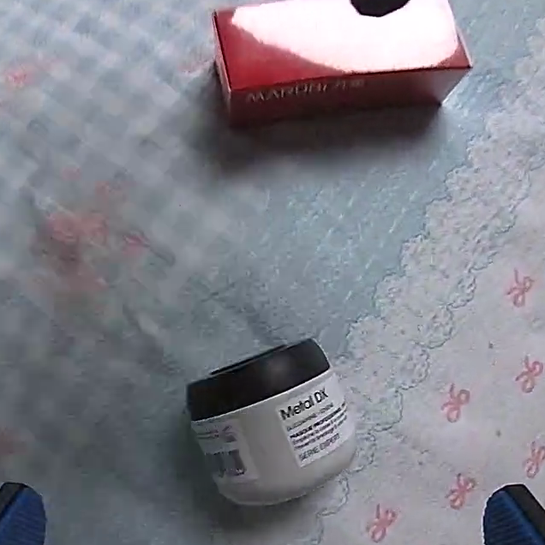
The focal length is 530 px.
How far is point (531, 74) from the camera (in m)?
0.23
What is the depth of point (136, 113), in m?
0.22
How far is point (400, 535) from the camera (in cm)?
21.2
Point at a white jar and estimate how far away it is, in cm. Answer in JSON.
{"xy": [273, 435], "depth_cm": 16.6}
